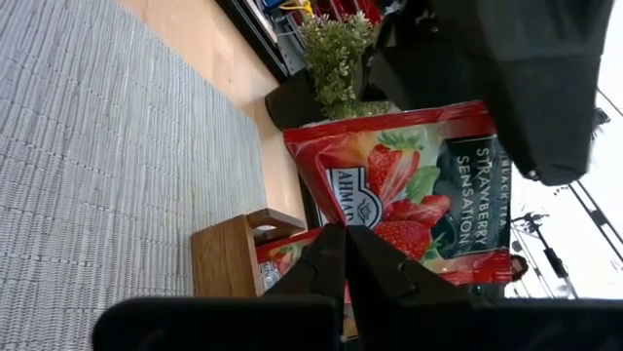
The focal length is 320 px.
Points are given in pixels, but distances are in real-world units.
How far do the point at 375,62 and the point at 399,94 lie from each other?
2.0cm

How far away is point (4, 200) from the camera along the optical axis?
5.34 inches

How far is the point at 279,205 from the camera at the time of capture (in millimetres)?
410

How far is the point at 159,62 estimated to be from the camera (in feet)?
0.899

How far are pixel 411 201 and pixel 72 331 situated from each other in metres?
0.160

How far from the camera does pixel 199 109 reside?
0.307 metres

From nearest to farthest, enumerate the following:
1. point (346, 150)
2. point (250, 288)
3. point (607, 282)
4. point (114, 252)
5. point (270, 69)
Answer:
point (346, 150) < point (114, 252) < point (250, 288) < point (270, 69) < point (607, 282)

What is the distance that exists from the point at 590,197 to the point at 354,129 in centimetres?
335.2

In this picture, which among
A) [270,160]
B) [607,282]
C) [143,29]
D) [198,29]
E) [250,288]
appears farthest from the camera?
[607,282]

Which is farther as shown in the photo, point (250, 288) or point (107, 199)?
point (250, 288)

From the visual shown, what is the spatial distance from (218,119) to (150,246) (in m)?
0.175

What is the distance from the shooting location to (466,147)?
0.362ft

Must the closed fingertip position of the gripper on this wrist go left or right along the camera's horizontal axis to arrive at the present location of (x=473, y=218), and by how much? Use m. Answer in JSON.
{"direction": "right", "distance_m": 0.047}

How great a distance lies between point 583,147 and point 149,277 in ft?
0.695

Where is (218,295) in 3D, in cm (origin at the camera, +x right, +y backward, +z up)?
(-6.5, -21.2, -8.1)

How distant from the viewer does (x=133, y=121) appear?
223 millimetres

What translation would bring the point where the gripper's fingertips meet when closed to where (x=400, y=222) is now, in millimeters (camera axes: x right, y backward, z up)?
(20, -4, 1)

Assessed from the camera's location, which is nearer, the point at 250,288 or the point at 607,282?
the point at 250,288

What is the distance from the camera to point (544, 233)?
274.5 cm

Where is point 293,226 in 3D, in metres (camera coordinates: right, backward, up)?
(-0.016, -0.242, -0.039)

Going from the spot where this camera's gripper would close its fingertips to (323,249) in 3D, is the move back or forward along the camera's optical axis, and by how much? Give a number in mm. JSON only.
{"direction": "back", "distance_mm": 28}

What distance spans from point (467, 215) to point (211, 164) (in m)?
0.237

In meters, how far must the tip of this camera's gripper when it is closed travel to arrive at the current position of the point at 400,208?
0.021

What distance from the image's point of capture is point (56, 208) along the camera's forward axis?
15.3 cm

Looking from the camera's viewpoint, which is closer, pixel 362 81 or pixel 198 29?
pixel 362 81

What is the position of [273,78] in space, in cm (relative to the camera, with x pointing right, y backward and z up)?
(-7.7, -58.9, 18.0)

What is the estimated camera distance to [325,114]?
1.492 ft
